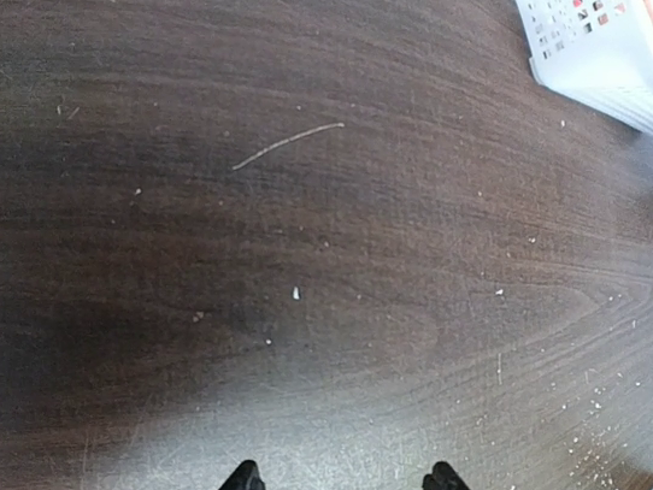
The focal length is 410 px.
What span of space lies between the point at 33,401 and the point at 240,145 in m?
0.123

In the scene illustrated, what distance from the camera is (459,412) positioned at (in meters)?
0.191

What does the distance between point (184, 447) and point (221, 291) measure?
0.060 m

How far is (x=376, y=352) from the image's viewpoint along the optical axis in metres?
0.172

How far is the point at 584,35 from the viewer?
0.213m

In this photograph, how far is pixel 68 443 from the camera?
4.39 inches

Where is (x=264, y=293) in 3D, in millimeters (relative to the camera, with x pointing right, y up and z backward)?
(-24, -18, -152)

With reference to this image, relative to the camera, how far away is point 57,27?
122mm

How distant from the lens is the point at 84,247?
0.124 meters

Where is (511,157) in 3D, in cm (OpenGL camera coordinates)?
(11.4, 5.6, -23.0)

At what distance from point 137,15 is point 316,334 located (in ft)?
0.498

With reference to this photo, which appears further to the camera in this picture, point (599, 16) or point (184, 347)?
point (599, 16)

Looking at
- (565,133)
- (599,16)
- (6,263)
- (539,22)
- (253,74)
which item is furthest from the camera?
(565,133)

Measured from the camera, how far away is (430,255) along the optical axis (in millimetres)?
191

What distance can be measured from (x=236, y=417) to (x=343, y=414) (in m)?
0.047

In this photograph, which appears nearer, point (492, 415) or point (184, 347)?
point (184, 347)

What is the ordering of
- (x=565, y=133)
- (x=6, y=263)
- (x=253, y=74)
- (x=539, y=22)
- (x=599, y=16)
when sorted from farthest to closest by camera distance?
(x=565, y=133) > (x=539, y=22) > (x=599, y=16) > (x=253, y=74) > (x=6, y=263)

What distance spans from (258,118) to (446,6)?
15.7cm

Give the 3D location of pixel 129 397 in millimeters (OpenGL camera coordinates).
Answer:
(-70, -53, -124)

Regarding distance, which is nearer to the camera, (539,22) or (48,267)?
(48,267)

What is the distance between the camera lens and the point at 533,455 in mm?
219

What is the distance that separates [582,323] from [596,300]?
0.031 metres

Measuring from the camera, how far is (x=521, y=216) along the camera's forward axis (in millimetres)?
228
